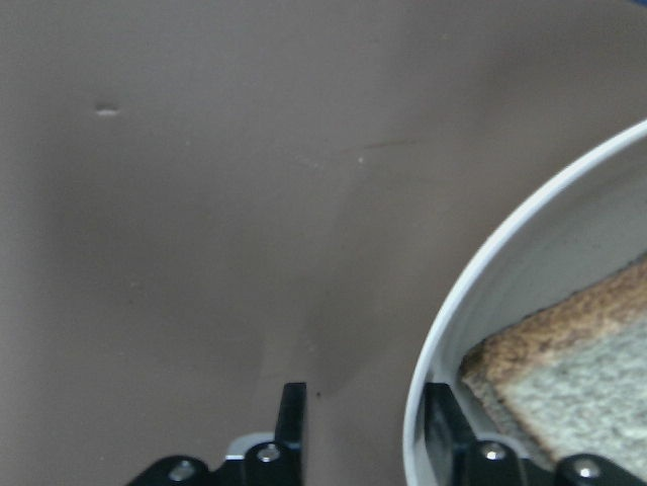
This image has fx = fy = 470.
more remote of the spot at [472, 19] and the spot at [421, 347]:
the spot at [421, 347]
